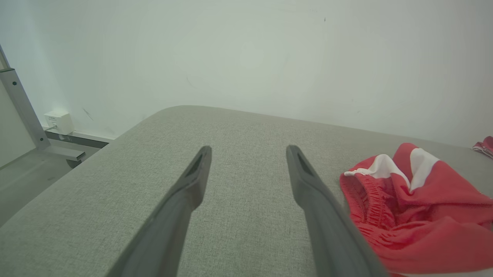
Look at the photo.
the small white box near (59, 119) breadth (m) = 0.097
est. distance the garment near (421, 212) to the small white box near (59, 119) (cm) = 114.3
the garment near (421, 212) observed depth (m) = 0.198
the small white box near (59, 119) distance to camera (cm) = 74.9
